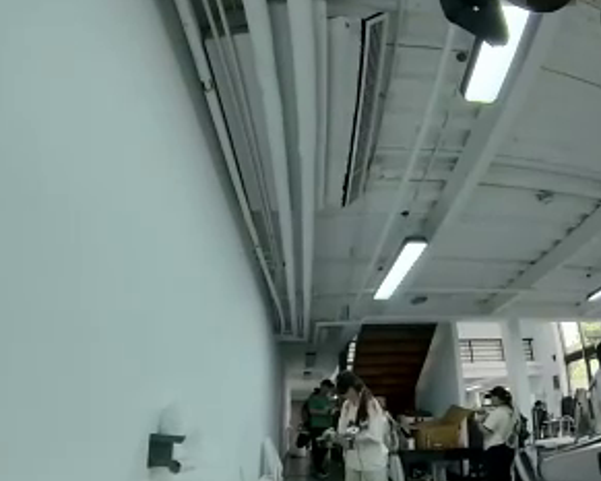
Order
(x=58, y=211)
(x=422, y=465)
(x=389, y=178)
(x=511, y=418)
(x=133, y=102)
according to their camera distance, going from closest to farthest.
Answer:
(x=58, y=211) < (x=133, y=102) < (x=389, y=178) < (x=511, y=418) < (x=422, y=465)

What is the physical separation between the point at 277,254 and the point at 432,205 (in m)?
1.42

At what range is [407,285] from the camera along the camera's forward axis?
4.00m

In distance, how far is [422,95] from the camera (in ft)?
6.34

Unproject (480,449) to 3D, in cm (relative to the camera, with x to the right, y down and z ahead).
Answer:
(232.5, 232.1, 305.9)

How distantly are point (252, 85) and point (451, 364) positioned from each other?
438.7cm

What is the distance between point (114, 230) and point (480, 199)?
9.393 feet

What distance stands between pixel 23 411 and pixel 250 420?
2.19 meters

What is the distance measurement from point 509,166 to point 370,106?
1362mm

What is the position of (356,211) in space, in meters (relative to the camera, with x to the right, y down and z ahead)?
(0.481, -0.256, 2.819)

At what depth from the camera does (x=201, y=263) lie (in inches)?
52.34

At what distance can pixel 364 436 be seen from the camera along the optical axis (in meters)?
2.08

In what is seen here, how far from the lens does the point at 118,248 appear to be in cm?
68.6

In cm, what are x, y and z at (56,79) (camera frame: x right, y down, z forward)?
(-45.0, -35.7, 51.0)

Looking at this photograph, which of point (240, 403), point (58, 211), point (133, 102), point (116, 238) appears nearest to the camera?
point (58, 211)

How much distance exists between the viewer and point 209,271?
1.45 metres

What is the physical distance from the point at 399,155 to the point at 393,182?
0.900ft

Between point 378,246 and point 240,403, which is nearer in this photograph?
point 240,403

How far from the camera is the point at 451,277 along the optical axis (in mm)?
3847

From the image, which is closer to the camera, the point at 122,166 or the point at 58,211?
the point at 58,211

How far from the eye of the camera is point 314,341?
4601 mm

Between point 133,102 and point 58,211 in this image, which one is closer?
point 58,211

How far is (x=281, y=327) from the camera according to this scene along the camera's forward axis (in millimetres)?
4314
